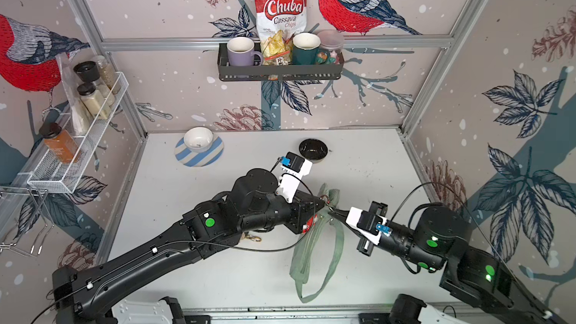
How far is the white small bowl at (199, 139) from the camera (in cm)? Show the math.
Opposite edges: (184, 139), (214, 139)
Real size ≈ 12.2 cm
Apparent size = 214 − 184 = 30 px
Focal length ≈ 280 px
Depth = focal length × real size / apparent size = 280 × 12.2 / 30 = 113.9 cm
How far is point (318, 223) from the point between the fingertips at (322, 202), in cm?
5.9
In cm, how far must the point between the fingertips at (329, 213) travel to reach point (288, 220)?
9.9
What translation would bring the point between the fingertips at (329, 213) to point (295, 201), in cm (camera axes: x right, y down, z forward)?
-7.9, -3.5, -5.9
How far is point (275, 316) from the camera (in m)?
0.782
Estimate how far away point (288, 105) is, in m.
1.216
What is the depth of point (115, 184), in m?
1.105
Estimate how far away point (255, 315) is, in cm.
78.2
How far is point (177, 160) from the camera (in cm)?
112.7
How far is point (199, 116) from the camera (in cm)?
122.0
